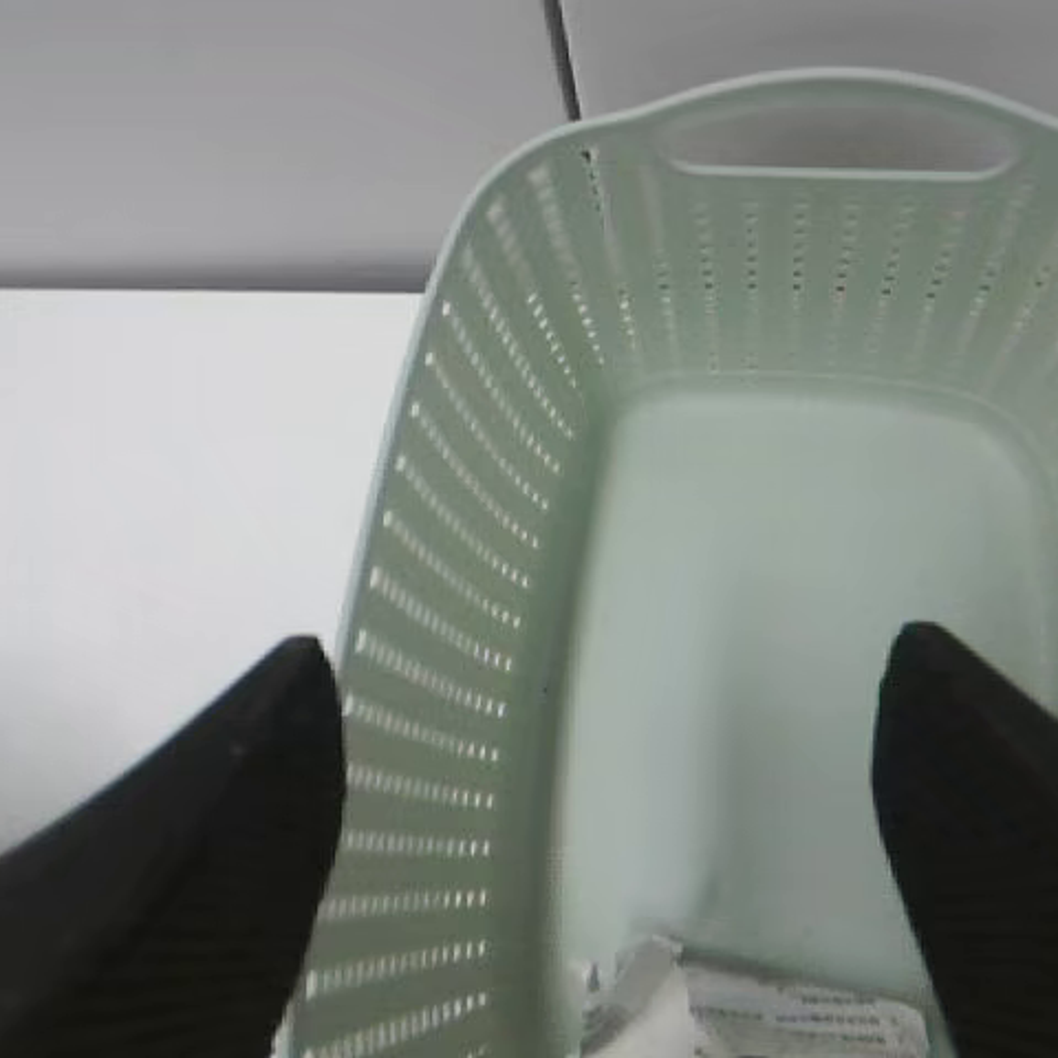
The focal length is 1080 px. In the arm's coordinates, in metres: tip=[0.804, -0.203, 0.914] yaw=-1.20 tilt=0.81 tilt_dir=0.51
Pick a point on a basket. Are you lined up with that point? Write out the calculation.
Basket: pixel (737, 417)
Where the gripper would land if it went straight down: (686, 815)
Offset right in the image ≈ 0.017 m
Offset up in the image ≈ 0.097 m
Image right, in the arm's axes = (cos(yaw), sin(yaw)) = (cos(-1.20), sin(-1.20)) = (0.362, -0.932)
Image up, in the arm's axes = (-sin(yaw), cos(yaw)) = (0.932, 0.362)
Move = offset right * image right + offset up * image up = 0.017 * (0.362, -0.932) + 0.097 * (0.932, 0.362) = (0.097, 0.019) m
Target = tip + move = (0.804, -0.203) + (0.097, 0.019) = (0.901, -0.184) m
Length of the move = sqrt(0.097^2 + 0.019^2) = 0.099 m
Lined up (within 0.02 m)? 0.099 >= 0.02, so no
